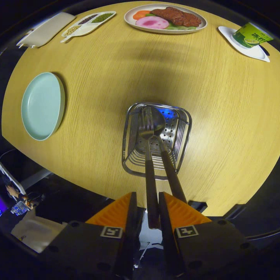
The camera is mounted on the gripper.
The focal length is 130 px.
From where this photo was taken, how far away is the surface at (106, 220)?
78mm
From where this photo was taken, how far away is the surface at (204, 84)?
200mm
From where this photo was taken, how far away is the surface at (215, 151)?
226mm
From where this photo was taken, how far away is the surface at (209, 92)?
202mm
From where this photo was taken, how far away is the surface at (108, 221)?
77mm
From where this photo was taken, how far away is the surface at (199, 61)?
188mm
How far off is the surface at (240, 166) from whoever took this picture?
222mm
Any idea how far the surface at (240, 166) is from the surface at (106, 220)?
297mm
